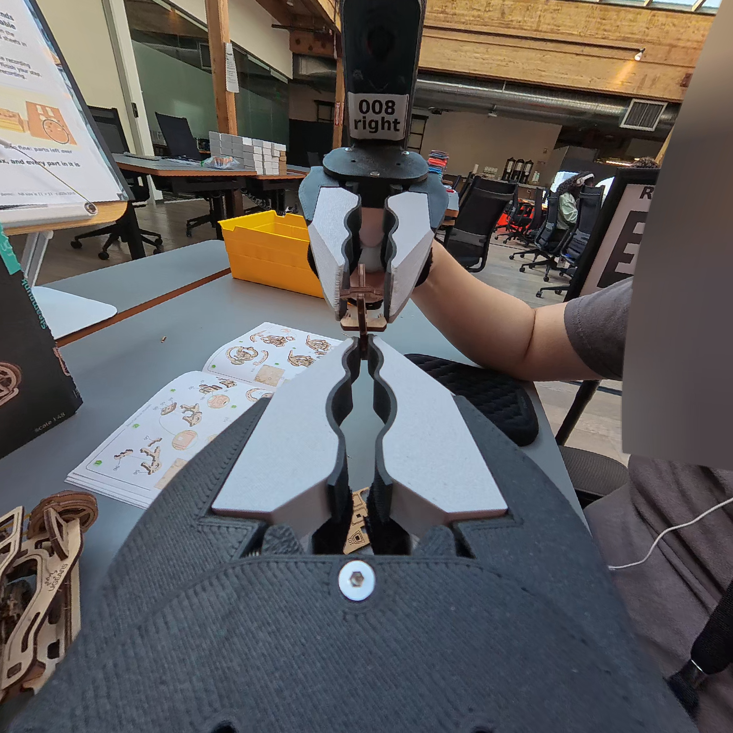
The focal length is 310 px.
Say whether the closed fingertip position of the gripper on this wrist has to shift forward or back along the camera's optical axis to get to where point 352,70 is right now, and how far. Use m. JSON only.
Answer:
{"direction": "forward", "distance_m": 0.031}

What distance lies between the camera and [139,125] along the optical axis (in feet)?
13.416

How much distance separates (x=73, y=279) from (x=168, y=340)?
0.878 feet

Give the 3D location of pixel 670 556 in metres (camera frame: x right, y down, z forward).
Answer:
(0.254, 0.158, 0.257)

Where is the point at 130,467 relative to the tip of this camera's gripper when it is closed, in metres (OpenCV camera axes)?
(-0.186, 0.094, 0.091)

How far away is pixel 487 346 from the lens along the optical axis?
399mm

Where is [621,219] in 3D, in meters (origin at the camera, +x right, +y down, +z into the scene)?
(0.503, -0.291, 0.608)

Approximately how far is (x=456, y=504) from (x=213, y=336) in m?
0.435

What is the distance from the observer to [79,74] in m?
3.408

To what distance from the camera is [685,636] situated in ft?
0.737

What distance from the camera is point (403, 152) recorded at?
22.0cm

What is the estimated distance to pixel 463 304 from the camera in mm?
369

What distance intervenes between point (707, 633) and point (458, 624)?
0.300 meters

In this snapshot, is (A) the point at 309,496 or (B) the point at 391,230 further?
(B) the point at 391,230

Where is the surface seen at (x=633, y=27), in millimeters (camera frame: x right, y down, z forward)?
(4194, -5328, 4830)

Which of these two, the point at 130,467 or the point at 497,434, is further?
the point at 130,467

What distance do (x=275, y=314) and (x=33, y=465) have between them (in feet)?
1.089

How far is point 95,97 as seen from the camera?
360.2 cm

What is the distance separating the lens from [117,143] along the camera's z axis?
2634 millimetres

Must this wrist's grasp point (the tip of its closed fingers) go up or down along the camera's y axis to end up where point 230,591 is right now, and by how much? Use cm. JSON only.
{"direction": "down", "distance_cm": 5.0}

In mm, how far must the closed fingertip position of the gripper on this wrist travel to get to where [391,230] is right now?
64

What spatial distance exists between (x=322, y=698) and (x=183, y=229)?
449.6 cm

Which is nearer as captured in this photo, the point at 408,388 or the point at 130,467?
the point at 408,388

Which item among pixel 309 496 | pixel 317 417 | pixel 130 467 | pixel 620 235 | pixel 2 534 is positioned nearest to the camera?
pixel 309 496

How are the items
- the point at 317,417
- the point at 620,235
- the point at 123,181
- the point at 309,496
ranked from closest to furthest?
1. the point at 309,496
2. the point at 317,417
3. the point at 123,181
4. the point at 620,235

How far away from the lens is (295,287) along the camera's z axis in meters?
0.588

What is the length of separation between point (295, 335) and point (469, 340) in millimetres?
246
